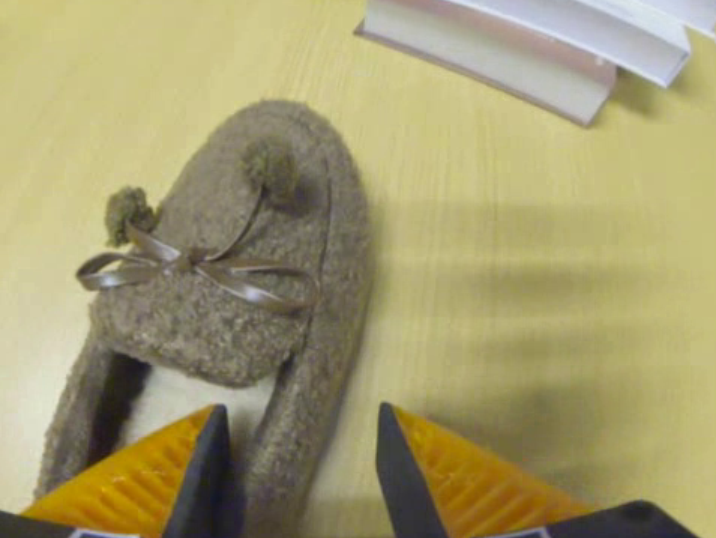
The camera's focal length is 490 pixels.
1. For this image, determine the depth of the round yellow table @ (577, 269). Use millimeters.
234 mm.
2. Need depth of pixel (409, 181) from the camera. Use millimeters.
250 mm.
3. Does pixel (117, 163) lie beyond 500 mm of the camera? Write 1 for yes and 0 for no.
0
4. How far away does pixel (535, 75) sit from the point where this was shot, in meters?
0.258 m.
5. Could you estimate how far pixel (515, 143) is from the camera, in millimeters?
265 mm.
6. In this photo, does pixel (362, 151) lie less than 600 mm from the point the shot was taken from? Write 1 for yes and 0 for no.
1
